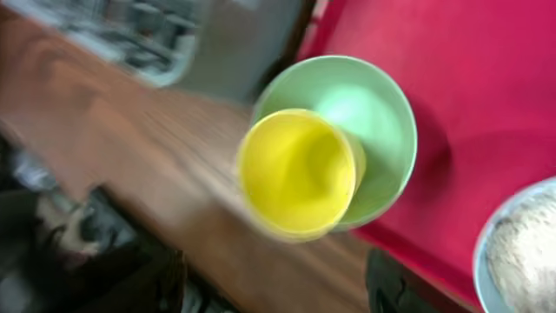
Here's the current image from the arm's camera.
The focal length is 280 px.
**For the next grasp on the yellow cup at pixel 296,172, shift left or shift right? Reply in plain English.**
Right, no doubt.

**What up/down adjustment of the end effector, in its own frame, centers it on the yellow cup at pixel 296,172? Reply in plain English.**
Go 4 cm down.

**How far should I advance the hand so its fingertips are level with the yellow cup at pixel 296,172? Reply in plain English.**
13 cm ahead.

